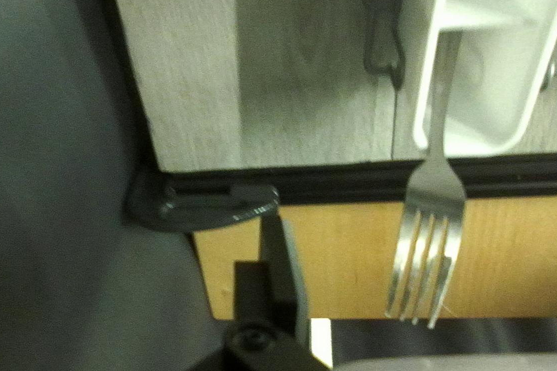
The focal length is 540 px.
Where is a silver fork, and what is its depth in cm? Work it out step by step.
Position in the image: (432, 219)
Endpoints: (412, 174), (461, 183)
Size in the image = √((461 - 412)² + (183 - 174)²) = 50 px
True size ≈ 1.8 cm
Distance = focal length · true size / size in the image = 540 · 1.8 / 50 = 19.4 cm
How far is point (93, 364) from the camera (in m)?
0.28
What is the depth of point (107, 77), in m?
0.33
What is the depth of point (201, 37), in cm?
31.2
